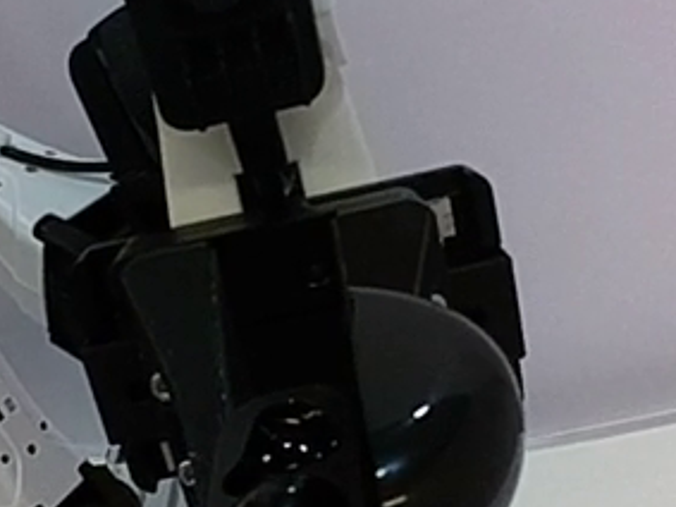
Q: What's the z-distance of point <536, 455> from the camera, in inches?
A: 26.3
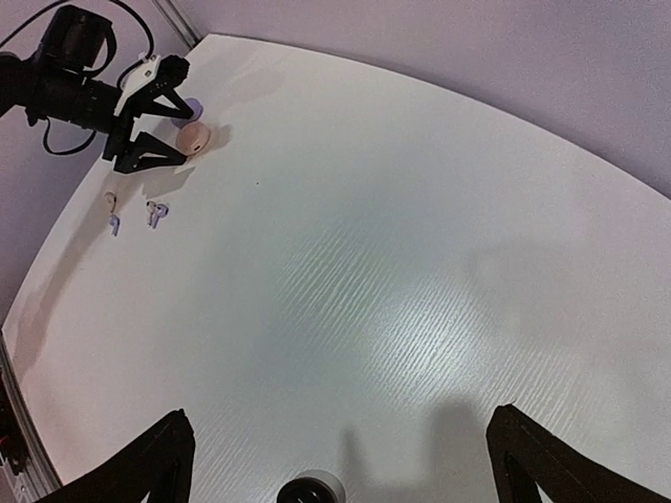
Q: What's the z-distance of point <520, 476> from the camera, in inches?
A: 3.0
